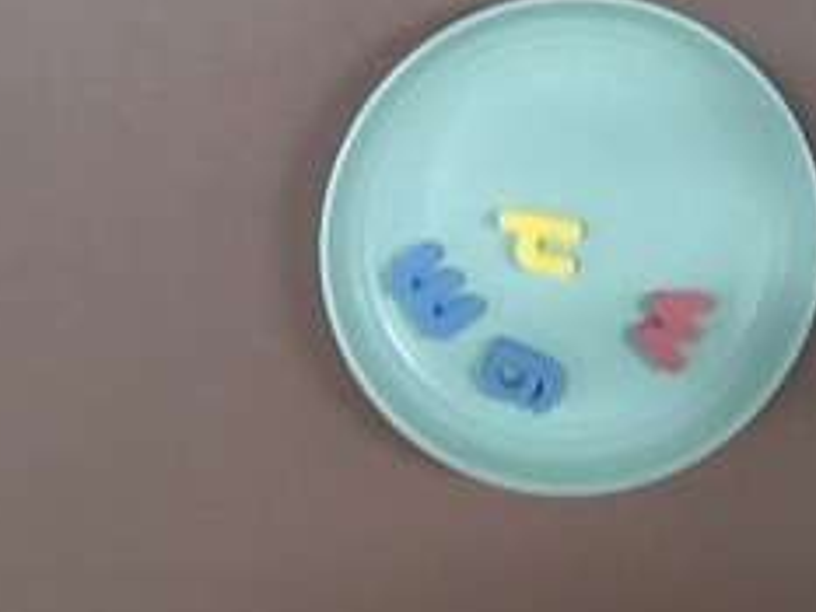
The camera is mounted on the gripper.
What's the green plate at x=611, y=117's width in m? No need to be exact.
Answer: 0.20 m
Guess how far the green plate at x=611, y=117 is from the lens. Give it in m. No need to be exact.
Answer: 0.55 m
